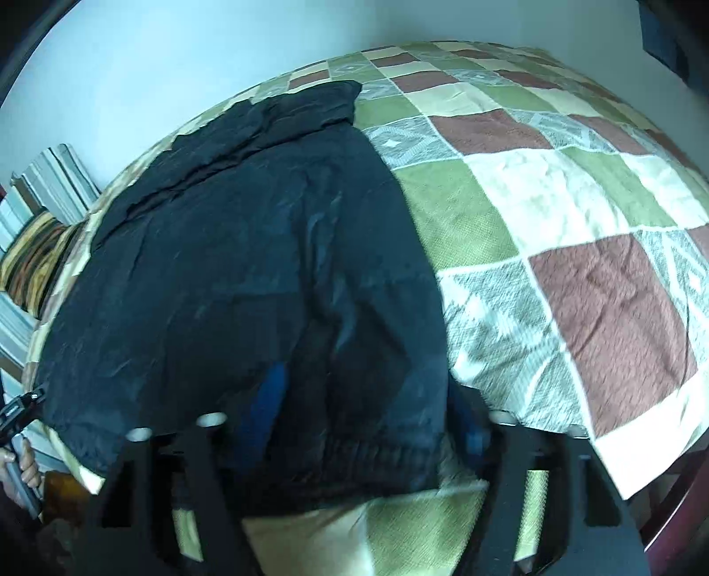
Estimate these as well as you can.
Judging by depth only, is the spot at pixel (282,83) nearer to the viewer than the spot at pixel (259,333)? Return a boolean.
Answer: false
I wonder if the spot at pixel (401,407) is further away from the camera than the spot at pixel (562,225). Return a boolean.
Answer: false
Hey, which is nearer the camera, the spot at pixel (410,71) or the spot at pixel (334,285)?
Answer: the spot at pixel (334,285)
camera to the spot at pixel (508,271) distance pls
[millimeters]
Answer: 131 mm
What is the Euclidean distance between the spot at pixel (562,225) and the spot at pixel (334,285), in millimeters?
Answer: 150 mm
